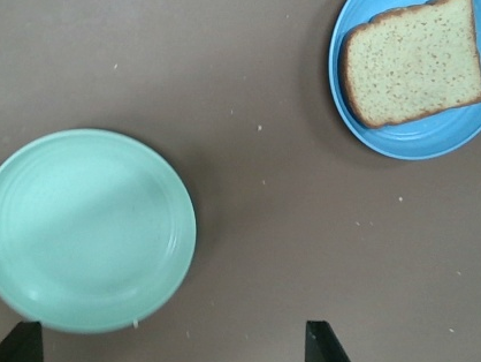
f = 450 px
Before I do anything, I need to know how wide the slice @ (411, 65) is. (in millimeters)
Approximately 138 mm.
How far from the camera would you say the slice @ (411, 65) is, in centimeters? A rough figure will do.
Maybe 42 cm.
